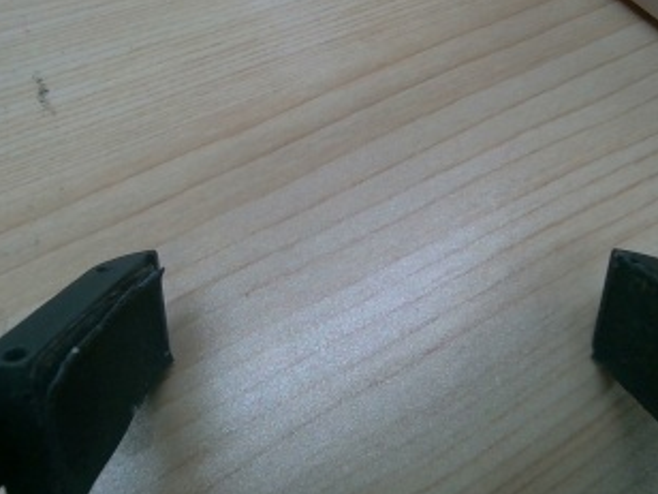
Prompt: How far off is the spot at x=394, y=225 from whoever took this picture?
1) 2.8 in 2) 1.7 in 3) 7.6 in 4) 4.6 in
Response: 4) 4.6 in

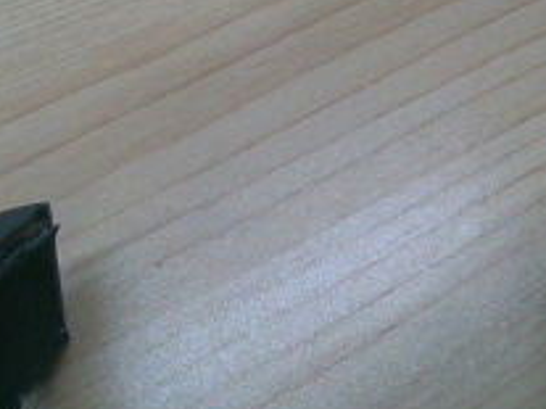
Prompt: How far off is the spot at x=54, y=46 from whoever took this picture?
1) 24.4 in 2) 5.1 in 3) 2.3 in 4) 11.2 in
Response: 2) 5.1 in

